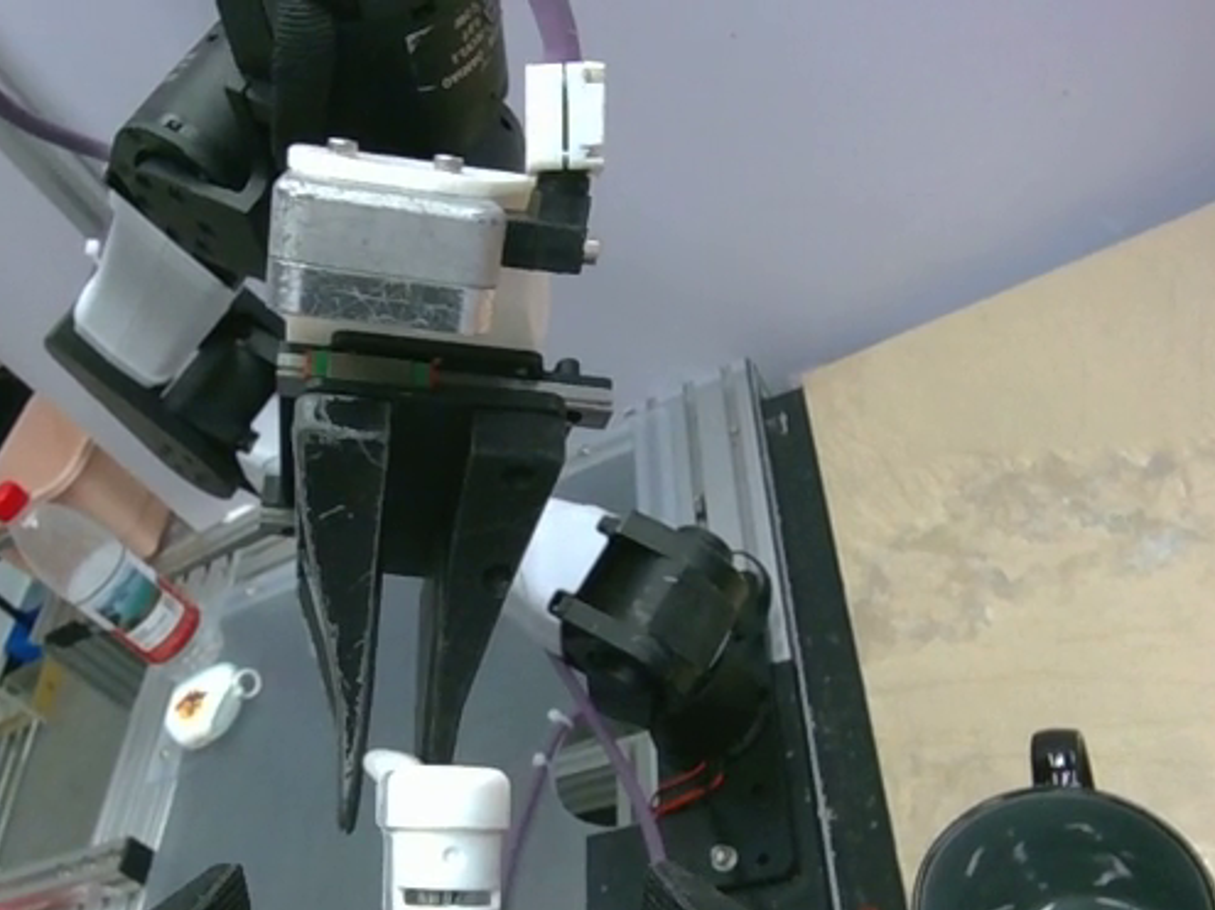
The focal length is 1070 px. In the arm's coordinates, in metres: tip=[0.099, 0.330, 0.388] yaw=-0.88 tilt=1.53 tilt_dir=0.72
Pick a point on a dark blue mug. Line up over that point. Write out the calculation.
Dark blue mug: pixel (1068, 908)
Spot straight below the gripper: below the image
Offset right in the image ≈ 0.068 m
Offset up in the image ≈ 0.124 m
Image right, in the arm's axes = (cos(yaw), sin(yaw)) = (cos(-0.88), sin(-0.88)) = (0.637, -0.771)
Image up, in the arm's axes = (-sin(yaw), cos(yaw)) = (0.771, 0.637)
Move = offset right * image right + offset up * image up = 0.068 * (0.637, -0.771) + 0.124 * (0.771, 0.637) = (0.139, 0.027) m
Goal = tip + move = (0.099, 0.330) + (0.139, 0.027) = (0.238, 0.357) m
Distance to move = sqrt(0.139^2 + 0.027^2) = 0.142 m
Lined up before the move (within 0.02 m)? 0.142 >= 0.02, so no
